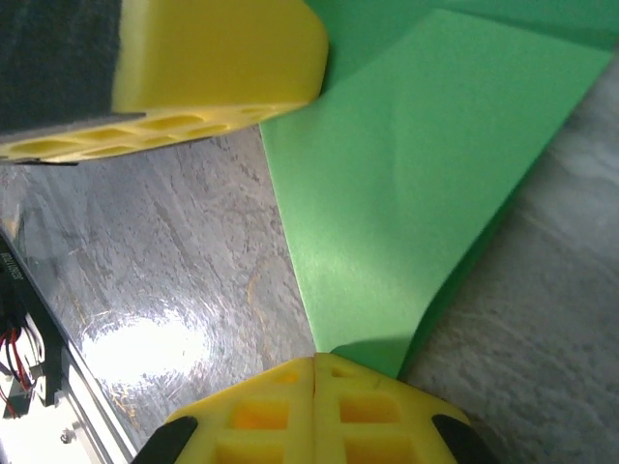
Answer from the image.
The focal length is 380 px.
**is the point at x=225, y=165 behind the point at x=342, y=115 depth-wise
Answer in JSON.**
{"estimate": true}

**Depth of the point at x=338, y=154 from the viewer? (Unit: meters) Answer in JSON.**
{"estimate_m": 0.08}

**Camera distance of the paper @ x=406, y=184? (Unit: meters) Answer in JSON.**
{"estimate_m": 0.07}

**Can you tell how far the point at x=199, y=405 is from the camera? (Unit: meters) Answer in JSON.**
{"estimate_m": 0.07}

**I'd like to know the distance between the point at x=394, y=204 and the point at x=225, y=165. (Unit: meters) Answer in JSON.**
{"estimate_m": 0.06}

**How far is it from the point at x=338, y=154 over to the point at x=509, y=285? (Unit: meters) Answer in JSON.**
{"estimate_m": 0.04}

